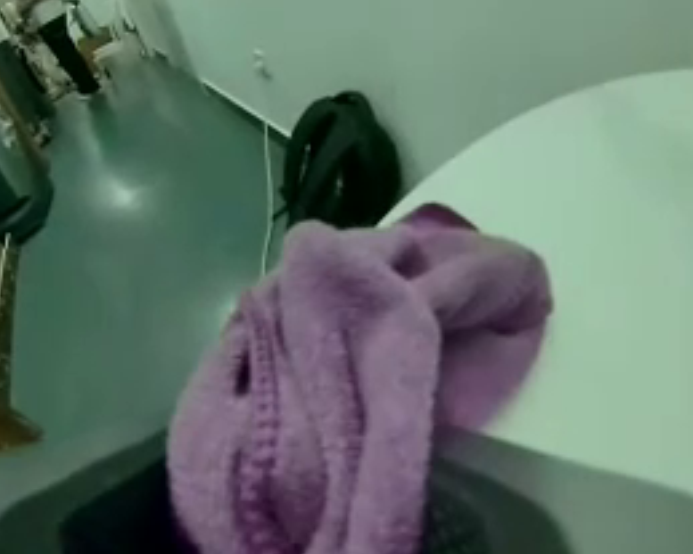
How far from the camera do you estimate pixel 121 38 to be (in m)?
3.349

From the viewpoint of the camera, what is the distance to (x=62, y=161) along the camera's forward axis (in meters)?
2.245

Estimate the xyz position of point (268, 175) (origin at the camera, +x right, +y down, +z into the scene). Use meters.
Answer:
(-0.327, -0.429, 1.659)

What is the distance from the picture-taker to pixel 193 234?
152.0cm

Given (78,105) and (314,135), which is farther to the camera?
(78,105)

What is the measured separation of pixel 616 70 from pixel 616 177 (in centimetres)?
39.7

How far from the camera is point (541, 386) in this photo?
0.407ft

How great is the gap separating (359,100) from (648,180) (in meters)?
0.830

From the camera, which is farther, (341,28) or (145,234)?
(145,234)

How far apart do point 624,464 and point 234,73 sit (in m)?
1.997

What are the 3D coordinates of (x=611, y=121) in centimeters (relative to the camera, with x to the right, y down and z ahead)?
(14.9, -8.0, 19.8)

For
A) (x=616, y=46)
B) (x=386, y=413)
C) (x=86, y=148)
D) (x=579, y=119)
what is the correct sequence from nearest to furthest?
1. (x=386, y=413)
2. (x=579, y=119)
3. (x=616, y=46)
4. (x=86, y=148)

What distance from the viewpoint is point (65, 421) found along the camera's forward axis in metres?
1.078

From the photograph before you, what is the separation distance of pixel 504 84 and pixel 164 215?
1.484 metres

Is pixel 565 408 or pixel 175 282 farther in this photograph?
pixel 175 282

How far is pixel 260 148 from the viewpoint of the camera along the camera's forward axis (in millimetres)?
1792

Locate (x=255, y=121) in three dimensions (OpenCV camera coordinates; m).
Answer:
(-0.441, -0.762, 1.860)

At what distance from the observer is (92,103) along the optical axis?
287.4 cm

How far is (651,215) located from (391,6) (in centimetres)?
71.4

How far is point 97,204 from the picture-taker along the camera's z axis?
180.6cm

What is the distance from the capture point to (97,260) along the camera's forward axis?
5.023 ft

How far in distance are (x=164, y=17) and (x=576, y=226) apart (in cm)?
299.0

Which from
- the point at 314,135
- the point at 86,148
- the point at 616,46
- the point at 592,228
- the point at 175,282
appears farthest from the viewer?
the point at 86,148
